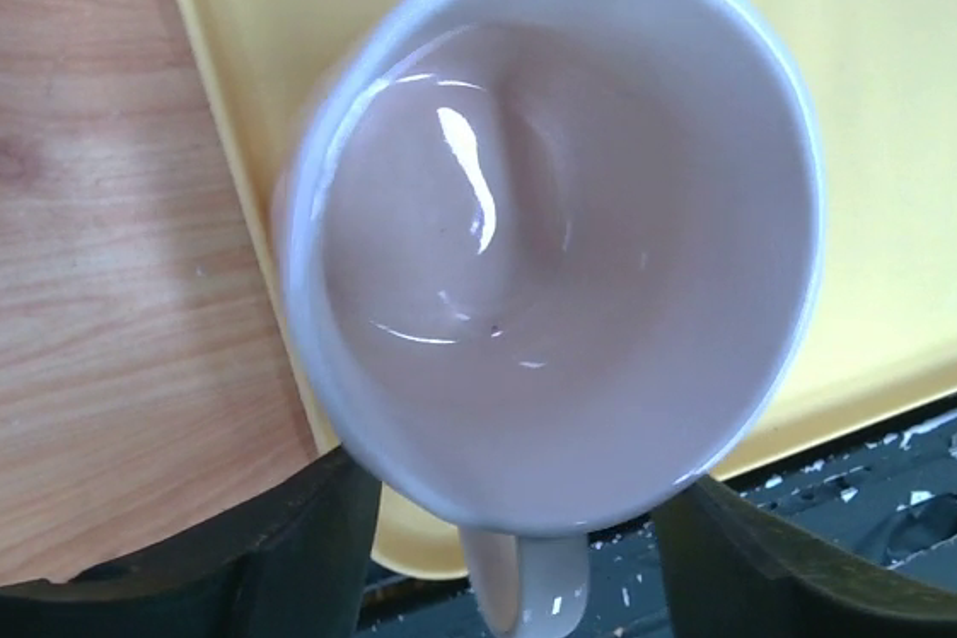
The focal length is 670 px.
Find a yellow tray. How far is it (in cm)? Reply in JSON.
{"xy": [923, 60], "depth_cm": 21.2}
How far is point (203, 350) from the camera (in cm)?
16.7
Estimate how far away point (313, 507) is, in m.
0.104
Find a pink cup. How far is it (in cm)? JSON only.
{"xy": [654, 338], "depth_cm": 14.1}
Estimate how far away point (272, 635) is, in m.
0.088
